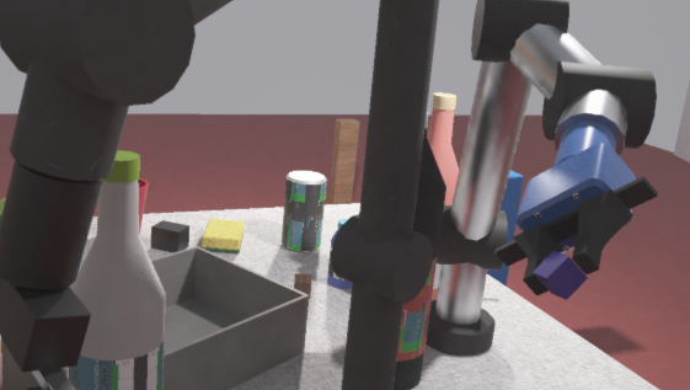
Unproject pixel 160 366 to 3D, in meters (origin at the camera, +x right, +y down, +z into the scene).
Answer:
(-0.149, 0.138, 0.608)

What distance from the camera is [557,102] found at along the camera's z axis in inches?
27.27

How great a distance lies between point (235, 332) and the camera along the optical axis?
31.81 inches

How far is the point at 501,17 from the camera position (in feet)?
2.387

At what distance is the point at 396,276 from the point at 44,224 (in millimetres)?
360

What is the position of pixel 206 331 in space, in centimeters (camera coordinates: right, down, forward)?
(-17.3, 17.0, 93.8)

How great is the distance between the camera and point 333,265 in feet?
2.302

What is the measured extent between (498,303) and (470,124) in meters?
0.376

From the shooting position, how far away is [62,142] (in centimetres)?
34.8

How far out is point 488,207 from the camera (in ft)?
2.905

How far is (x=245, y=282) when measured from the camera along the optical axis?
95.8 cm

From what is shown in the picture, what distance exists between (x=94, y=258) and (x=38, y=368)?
20.9 cm

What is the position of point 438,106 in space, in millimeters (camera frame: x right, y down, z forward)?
(122, -116, 993)

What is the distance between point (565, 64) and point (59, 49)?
0.493 meters

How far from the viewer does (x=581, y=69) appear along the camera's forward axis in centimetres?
68.7

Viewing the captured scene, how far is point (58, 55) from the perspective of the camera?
32.8 cm
